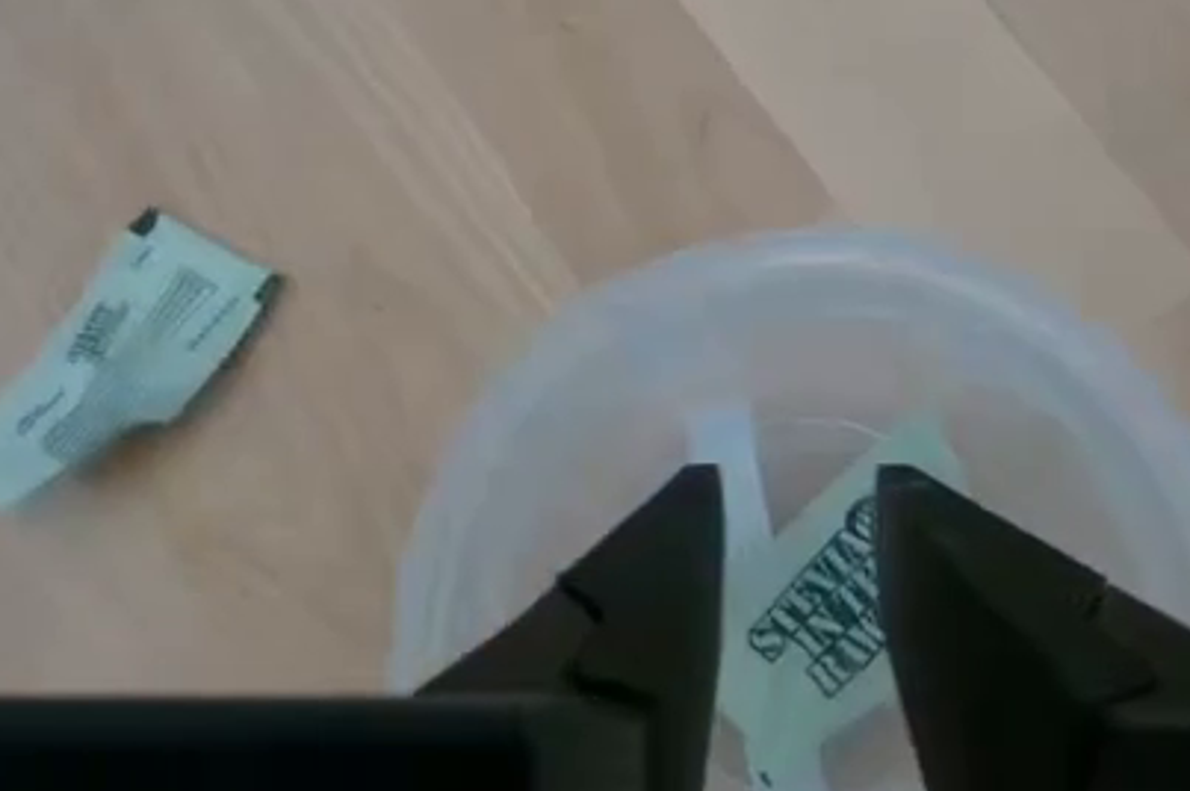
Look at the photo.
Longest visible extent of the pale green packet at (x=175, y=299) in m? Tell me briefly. Taking its longest dimension, the pale green packet at (x=175, y=299) measures about 0.061 meters.
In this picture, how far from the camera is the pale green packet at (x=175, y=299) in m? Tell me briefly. The distance from the camera to the pale green packet at (x=175, y=299) is 0.183 meters.
